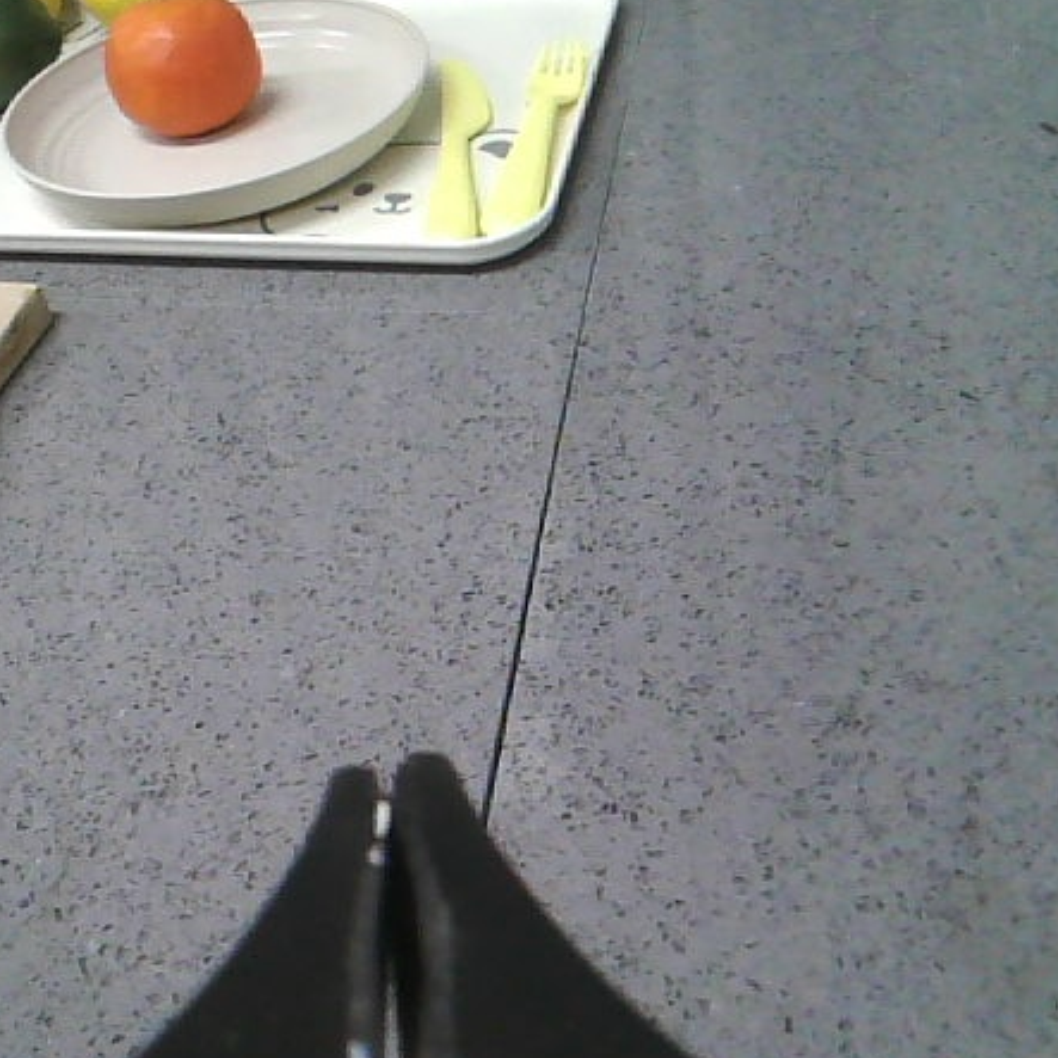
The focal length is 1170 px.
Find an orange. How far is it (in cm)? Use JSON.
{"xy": [182, 53], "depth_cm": 51.9}
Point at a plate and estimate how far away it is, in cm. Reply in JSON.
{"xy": [347, 60], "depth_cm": 60.0}
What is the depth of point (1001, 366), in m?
0.38
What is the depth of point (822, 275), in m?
0.42
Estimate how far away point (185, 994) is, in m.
0.27
